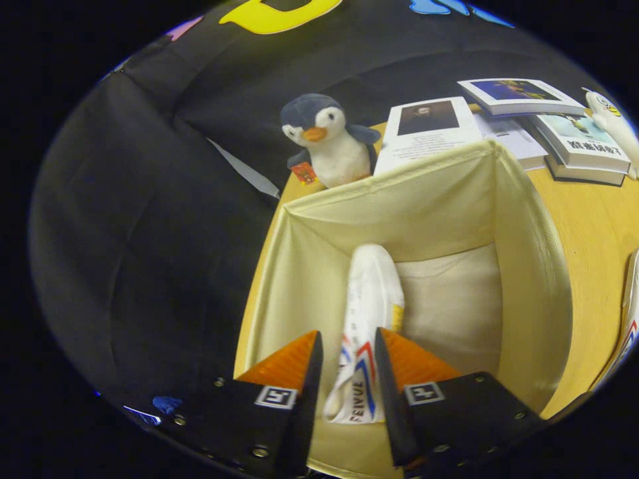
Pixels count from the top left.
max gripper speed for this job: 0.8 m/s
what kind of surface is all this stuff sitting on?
a light wooden table
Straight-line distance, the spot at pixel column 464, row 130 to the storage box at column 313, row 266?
31.6 cm.
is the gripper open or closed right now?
partly open
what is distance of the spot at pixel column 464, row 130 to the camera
23.7 cm.
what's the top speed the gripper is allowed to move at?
0.8 m/s
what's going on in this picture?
a gripper with orange and black fingers is over a cream fabric box holding a white packet, with a plush penguin and some books on the table behind it.
